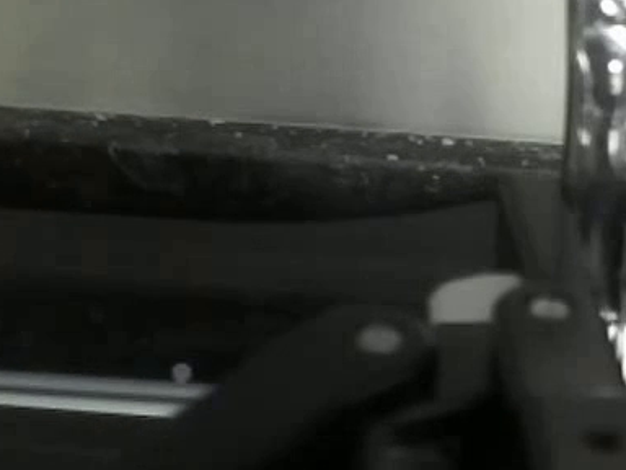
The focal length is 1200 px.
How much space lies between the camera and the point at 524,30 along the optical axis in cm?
34.3

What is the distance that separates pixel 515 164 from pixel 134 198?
99 mm

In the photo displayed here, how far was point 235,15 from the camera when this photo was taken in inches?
13.81

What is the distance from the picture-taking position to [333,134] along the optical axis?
30.5 cm

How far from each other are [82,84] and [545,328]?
0.772 feet

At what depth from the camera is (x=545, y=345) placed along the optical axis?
0.398 feet

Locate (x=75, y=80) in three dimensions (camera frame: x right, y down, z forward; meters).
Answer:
(-0.066, -0.043, 0.337)

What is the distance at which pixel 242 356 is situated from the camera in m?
0.274

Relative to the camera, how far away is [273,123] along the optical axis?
30.8 centimetres

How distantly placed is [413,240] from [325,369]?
0.553ft

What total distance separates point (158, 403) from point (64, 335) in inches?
1.26

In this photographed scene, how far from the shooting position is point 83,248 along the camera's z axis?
28.0cm

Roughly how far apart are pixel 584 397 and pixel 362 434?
0.069 feet

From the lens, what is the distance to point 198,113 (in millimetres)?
327

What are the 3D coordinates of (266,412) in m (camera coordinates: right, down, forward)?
(-0.004, 0.016, 0.110)

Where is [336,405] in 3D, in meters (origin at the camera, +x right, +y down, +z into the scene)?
(0.002, 0.015, 0.111)

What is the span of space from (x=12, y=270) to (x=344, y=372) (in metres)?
0.174

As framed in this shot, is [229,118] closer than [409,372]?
No

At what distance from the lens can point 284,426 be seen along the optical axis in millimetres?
108
